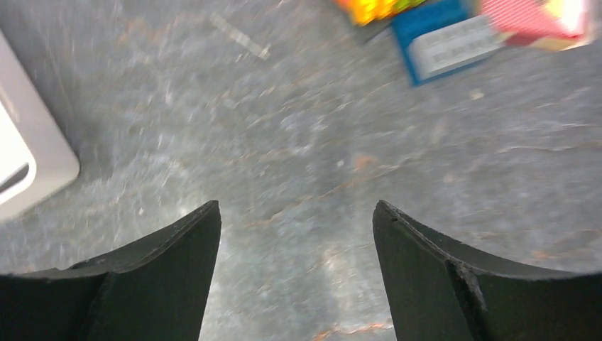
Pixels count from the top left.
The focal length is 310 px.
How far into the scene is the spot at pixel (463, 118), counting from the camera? About 11.3in
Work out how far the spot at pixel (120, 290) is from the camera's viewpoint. About 2.6in
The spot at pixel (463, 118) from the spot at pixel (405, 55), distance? About 3.2in
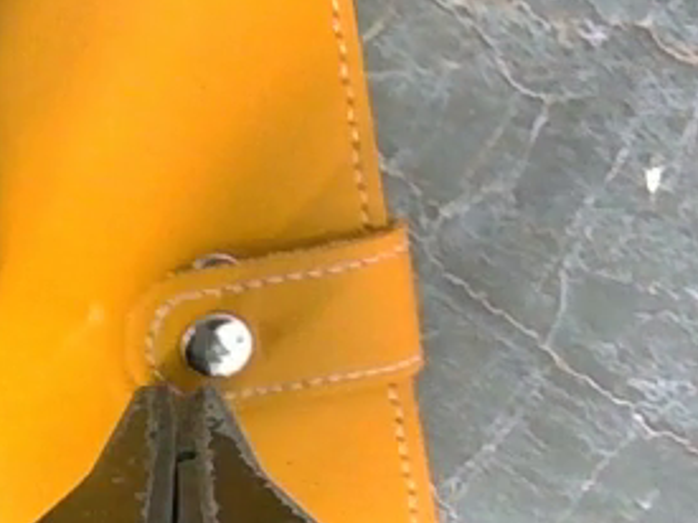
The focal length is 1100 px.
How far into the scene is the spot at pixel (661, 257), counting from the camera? About 7.3in
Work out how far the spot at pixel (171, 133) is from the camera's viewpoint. About 5.8in
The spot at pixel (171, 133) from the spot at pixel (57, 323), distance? About 1.2in
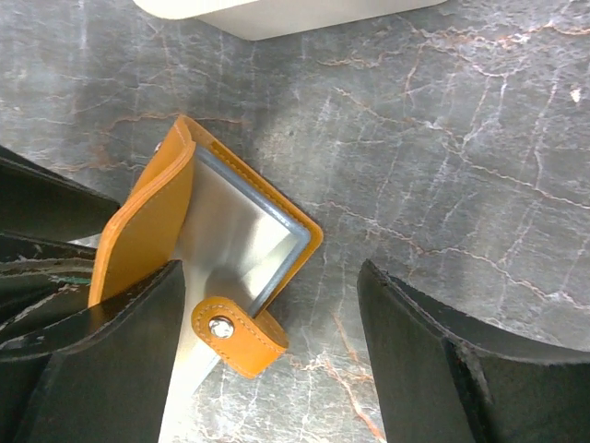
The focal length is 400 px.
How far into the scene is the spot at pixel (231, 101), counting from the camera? About 6.1in
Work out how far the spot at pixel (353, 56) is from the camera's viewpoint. About 5.7in
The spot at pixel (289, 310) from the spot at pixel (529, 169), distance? About 4.0in
